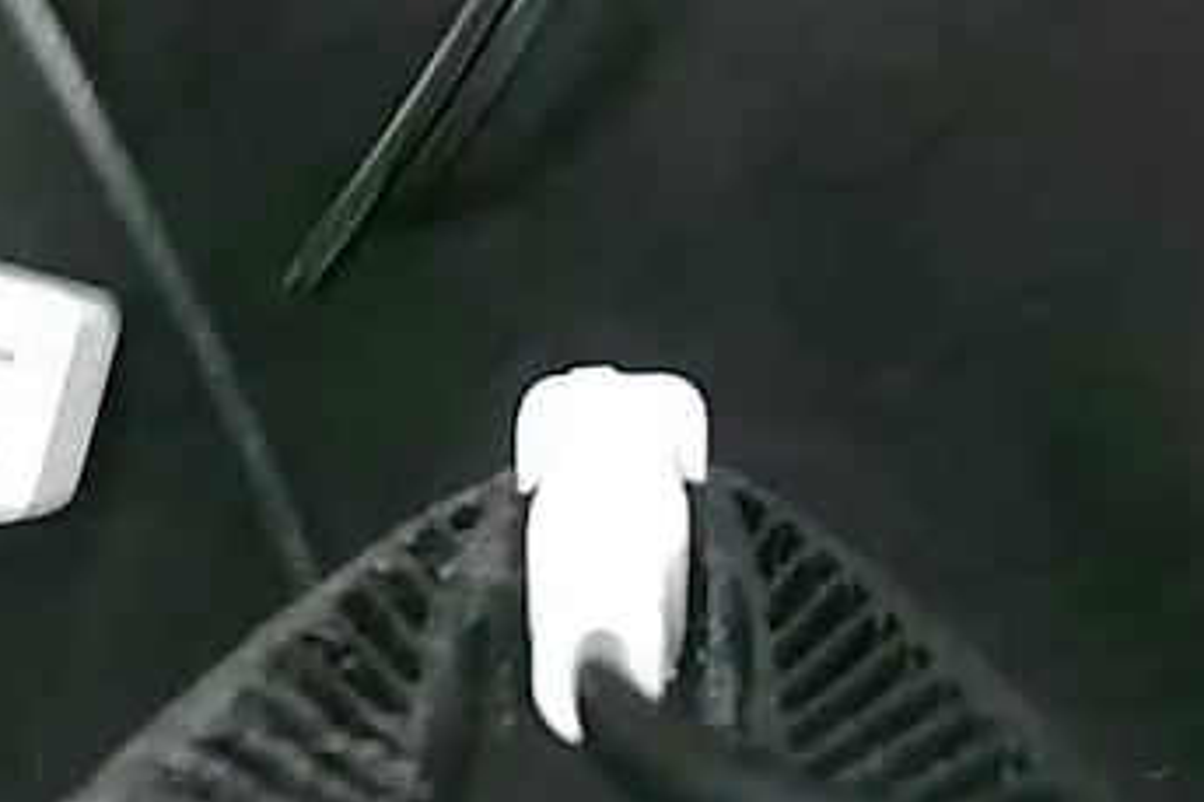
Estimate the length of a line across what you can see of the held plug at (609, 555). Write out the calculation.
Physical size ≈ 1.3 cm
Edge pixels: (526, 555), (691, 555)
Size in the image = 691 - 526 = 165 px
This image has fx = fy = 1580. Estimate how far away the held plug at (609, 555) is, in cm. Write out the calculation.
Distance = focal length * physical size / size in the image = 1580 * 1.3 / 165 = 12.4 cm
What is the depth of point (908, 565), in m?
0.219
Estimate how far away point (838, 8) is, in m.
0.218
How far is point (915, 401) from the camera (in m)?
0.219
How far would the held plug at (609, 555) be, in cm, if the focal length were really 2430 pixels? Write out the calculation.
Distance = focal length * physical size / size in the image = 2430 * 1.3 / 165 = 19.1 cm
